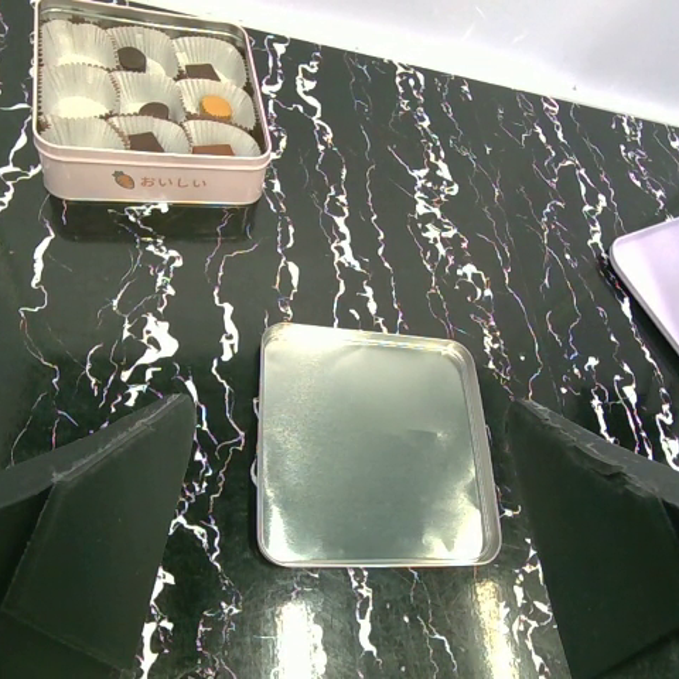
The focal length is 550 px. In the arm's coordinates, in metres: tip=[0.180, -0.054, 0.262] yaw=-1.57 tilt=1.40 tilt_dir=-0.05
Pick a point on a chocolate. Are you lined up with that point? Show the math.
Chocolate: at (139, 140)
Going straight down, the gripper lands at: (236, 561)
Error right in the picture ≈ -0.125 m
Error up in the picture ≈ 0.329 m
Picture right, in the arm's axes = (cos(yaw), sin(yaw)) = (cos(-1.57), sin(-1.57)) = (0.001, -1.000)
Picture up, in the arm's axes = (-sin(yaw), cos(yaw)) = (1.000, 0.001)
Move = error right × picture right + error up × picture up = -0.125 × (0.001, -1.000) + 0.329 × (1.000, 0.001) = (0.329, 0.125) m
Target = tip + move = (0.180, -0.054) + (0.329, 0.125) = (0.509, 0.071) m
Distance to move = √(0.329² + 0.125²) = 0.352 m
Lined up (within 0.02 m)? 0.352 ≥ 0.02, so no
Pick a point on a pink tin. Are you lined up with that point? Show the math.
Pink tin: at (105, 176)
Going straight down, the gripper lands at: (236, 561)
Error right in the picture ≈ -0.139 m
Error up in the picture ≈ 0.275 m
Picture right, in the arm's axes = (cos(yaw), sin(yaw)) = (cos(-1.57), sin(-1.57)) = (0.001, -1.000)
Picture up, in the arm's axes = (-sin(yaw), cos(yaw)) = (1.000, 0.001)
Move = error right × picture right + error up × picture up = -0.139 × (0.001, -1.000) + 0.275 × (1.000, 0.001) = (0.275, 0.139) m
Target = tip + move = (0.180, -0.054) + (0.275, 0.139) = (0.455, 0.085) m
Distance to move = √(0.275² + 0.139²) = 0.308 m
Lined up (within 0.02 m)? 0.308 ≥ 0.02, so no
